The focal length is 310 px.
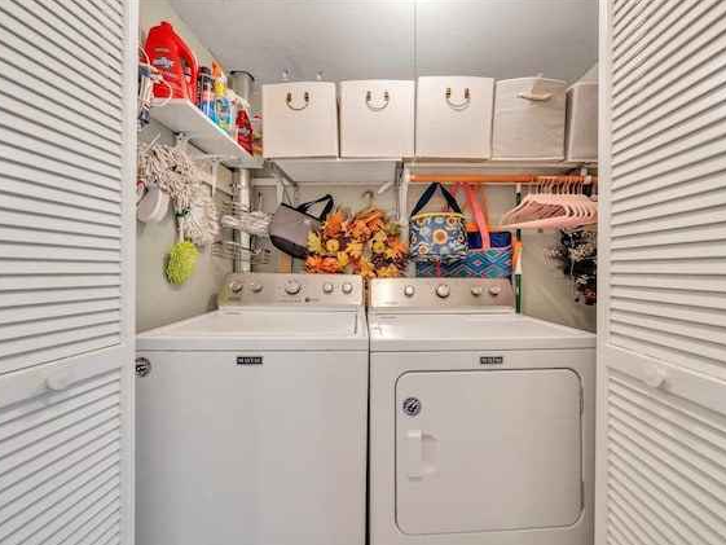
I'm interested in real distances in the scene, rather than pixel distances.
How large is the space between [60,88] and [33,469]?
0.84 meters

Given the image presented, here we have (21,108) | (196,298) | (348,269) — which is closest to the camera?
(21,108)

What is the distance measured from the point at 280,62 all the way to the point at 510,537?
260 centimetres

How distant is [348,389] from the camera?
106 centimetres

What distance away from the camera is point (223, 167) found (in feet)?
6.62

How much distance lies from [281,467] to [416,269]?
1383 mm

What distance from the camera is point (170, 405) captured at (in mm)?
1076

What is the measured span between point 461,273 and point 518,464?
116 centimetres

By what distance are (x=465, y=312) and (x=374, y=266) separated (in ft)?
2.09

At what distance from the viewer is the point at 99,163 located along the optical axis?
0.85 meters

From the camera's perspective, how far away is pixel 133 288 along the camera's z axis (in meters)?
0.96

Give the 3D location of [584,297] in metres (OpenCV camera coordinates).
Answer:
(1.50, 0.17, 2.05)

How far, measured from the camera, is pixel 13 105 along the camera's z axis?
66 cm

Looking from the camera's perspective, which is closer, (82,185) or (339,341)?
(82,185)

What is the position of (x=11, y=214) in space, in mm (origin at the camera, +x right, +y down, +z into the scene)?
(-696, -116, 663)

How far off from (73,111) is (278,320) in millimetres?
1065

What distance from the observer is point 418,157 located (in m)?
1.63

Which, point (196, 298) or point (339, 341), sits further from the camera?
point (196, 298)

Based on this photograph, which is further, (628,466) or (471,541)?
(471,541)

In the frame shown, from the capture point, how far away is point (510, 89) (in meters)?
1.55

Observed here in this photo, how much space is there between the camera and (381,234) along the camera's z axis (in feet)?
6.67

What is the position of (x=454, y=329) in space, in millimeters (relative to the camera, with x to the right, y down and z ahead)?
(405, 247, 1348)

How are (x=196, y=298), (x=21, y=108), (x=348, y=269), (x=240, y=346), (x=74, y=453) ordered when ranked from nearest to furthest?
(x=21, y=108) < (x=74, y=453) < (x=240, y=346) < (x=196, y=298) < (x=348, y=269)
